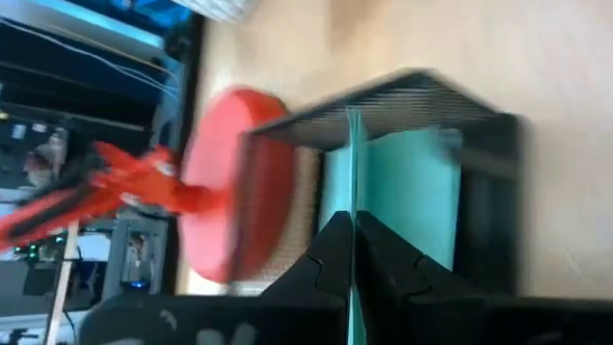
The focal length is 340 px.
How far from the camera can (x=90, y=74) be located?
397.9cm

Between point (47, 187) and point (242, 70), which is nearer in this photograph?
point (47, 187)

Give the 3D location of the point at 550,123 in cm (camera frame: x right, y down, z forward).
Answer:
(7.7, -1.5, 10.3)

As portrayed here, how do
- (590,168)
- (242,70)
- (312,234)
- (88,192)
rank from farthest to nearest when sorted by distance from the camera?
(242,70) → (88,192) → (312,234) → (590,168)

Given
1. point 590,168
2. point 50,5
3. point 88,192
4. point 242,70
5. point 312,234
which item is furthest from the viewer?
point 50,5

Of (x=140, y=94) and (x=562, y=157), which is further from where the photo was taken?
(x=140, y=94)

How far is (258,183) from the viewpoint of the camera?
0.196 m

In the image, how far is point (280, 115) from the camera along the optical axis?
21.7 centimetres

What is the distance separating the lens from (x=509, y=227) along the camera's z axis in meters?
0.101

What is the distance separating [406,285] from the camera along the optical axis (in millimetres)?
62

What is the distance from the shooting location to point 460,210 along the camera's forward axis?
11.3 cm

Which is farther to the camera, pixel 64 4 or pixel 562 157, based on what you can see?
pixel 64 4

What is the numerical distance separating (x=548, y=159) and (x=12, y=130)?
3235 mm

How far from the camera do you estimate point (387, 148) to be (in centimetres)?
12.5

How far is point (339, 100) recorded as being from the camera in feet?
0.358

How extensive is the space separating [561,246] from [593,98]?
0.044m

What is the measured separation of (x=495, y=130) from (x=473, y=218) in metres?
0.030

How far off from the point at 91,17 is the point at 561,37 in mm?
5102

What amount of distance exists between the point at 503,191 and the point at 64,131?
10.407 feet

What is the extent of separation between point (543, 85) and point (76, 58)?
487.5 cm

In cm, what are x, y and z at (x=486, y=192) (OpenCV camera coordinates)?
(5.8, 0.7, 10.7)

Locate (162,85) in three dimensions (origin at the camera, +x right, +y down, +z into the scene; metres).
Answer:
(-1.852, -1.116, 4.352)

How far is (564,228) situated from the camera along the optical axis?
0.096m
